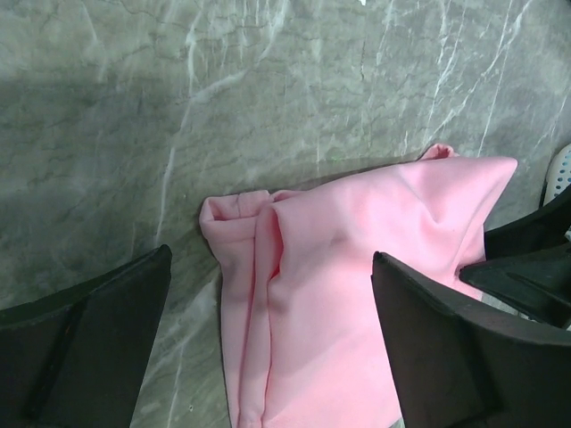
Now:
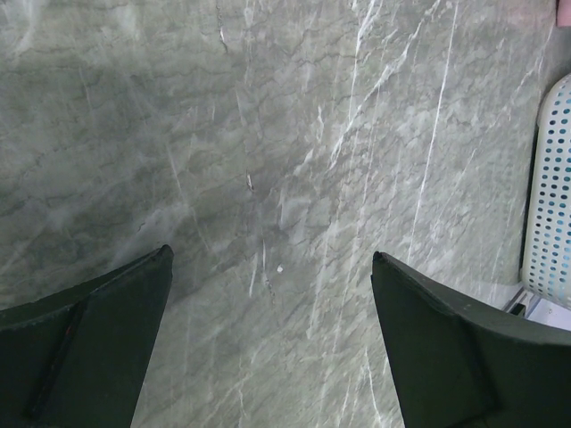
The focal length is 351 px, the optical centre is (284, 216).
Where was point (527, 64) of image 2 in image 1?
[544, 128]
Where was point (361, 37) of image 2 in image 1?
[439, 85]
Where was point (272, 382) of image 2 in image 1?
hidden
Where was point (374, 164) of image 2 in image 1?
hidden
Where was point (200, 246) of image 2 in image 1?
hidden
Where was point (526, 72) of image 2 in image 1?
[543, 134]
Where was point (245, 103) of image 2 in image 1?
[365, 119]
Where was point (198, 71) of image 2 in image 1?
[345, 90]
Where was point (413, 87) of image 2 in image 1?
[465, 130]
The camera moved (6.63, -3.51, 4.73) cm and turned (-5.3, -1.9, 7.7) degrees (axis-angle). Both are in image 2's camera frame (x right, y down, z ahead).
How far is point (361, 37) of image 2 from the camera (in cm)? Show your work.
In image 1: (439, 85)
Lens distortion: small
Without the rotation = (439, 85) rotated by (5.3, 1.9, -7.7) degrees = (438, 22)
Parallax in x = 438 - 361 = 77 px
Pixels from centre = 438 - 284 = 154 px
Depth = (focal length × move right - pixels from centre × move ahead) / parallax = (351 × 6.63 - 154 × 4.73) / 77 = (2327.13 - 728.42) / 77 = 1598.71 / 77 = 20.8 cm
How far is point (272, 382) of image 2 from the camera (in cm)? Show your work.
In image 1: hidden, so can't triangulate
Estimated depth ≈ 21.3 cm
